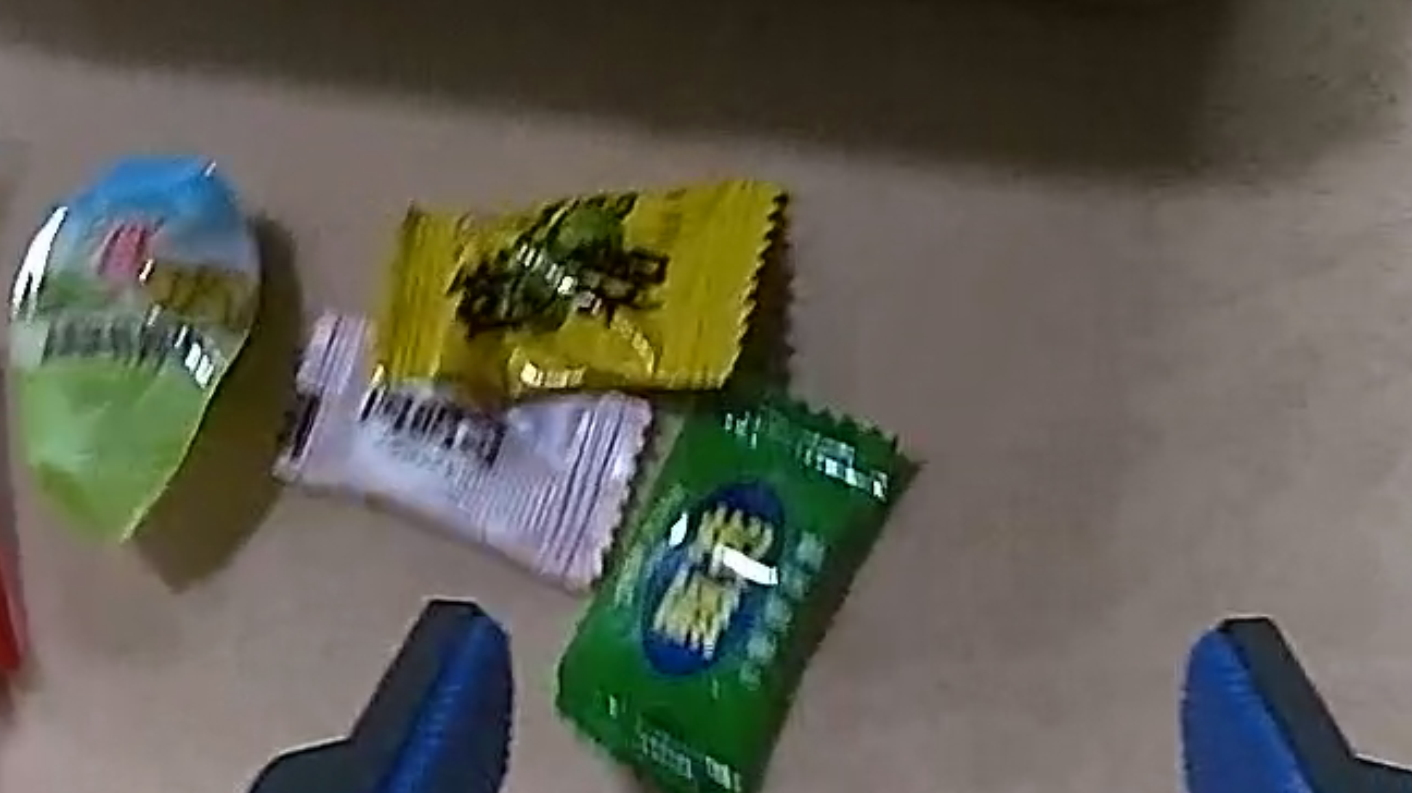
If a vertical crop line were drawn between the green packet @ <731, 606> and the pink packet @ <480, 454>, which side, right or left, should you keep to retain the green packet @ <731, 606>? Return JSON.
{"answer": "right"}
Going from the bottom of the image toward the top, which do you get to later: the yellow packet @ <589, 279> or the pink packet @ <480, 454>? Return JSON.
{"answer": "the yellow packet"}
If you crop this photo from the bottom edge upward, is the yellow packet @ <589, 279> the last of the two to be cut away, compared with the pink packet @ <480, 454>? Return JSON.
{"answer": "yes"}
